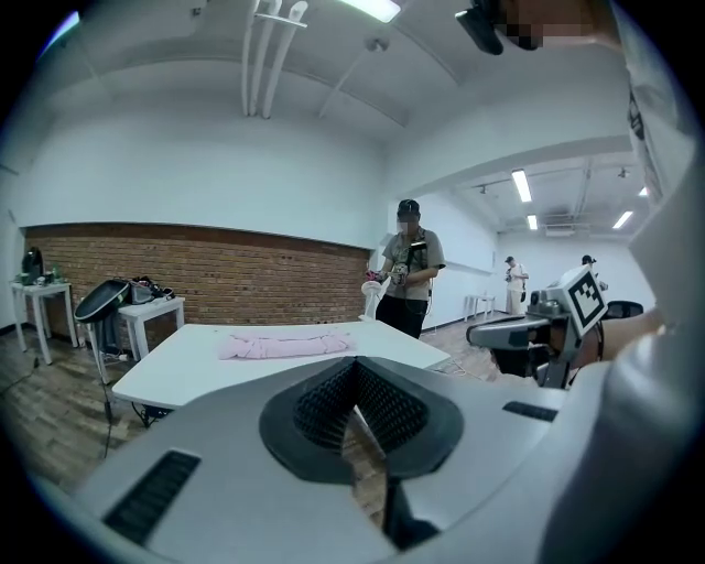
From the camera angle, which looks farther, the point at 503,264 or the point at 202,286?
the point at 503,264

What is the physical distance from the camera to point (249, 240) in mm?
1509

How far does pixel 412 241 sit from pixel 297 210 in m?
1.185

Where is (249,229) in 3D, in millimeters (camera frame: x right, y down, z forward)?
(-988, -454, 1403)

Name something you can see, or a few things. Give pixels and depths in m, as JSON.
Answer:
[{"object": "brick wall", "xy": [220, 275], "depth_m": 1.383}]

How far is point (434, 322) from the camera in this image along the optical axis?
3.128 meters

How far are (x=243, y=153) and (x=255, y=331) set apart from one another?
1722 mm

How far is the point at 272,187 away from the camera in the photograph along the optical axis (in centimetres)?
146.7

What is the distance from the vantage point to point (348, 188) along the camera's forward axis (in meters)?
1.894

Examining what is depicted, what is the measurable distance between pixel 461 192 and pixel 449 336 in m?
3.107

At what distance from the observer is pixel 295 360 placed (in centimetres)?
52.7

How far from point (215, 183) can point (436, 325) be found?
13.503 ft

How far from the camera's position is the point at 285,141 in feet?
4.786

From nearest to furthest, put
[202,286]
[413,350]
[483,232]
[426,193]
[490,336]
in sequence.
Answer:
[490,336] → [413,350] → [202,286] → [426,193] → [483,232]

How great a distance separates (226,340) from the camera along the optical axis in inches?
22.72

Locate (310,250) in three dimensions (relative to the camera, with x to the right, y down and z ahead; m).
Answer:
(-0.493, -0.306, 1.848)

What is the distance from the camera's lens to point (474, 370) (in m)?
1.613
